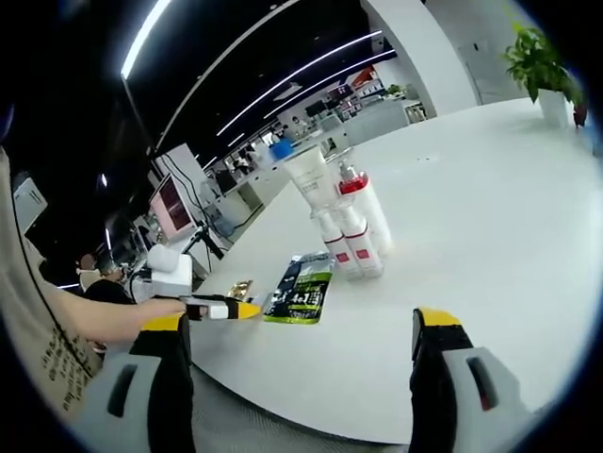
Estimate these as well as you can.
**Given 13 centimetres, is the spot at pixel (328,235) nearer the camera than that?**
No

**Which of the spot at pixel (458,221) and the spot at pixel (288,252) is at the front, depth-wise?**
The spot at pixel (458,221)

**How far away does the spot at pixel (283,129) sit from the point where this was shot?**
~506.6 centimetres

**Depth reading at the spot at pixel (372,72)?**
~386.1 centimetres

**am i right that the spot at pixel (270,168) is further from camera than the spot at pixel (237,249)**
Yes

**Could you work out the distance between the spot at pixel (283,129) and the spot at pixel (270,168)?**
~289.1 centimetres

